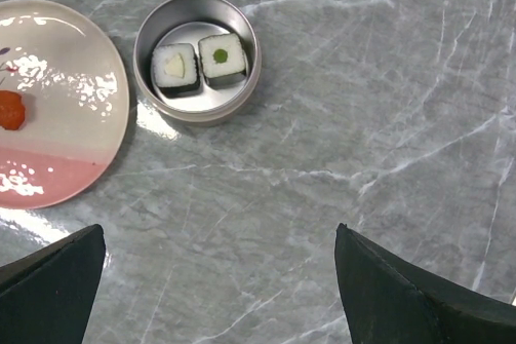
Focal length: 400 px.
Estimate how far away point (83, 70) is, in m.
0.401
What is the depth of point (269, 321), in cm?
39.7
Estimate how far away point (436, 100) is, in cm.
41.0
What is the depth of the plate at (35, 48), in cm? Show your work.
Real span ≈ 20.8 cm
Opposite edges: (24, 0), (24, 207)
Apparent span = 207 - 0 = 207 px
Distance from the camera = focal length · real span / apparent span = 400 · 20.8 / 207 = 40.2 cm
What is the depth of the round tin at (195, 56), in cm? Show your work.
Real span ≈ 11.5 cm
Opposite edges: (139, 29), (254, 86)
Apparent span = √((254 - 139)² + (86 - 29)²) = 128 px
Distance from the camera = focal length · real span / apparent span = 400 · 11.5 / 128 = 35.9 cm
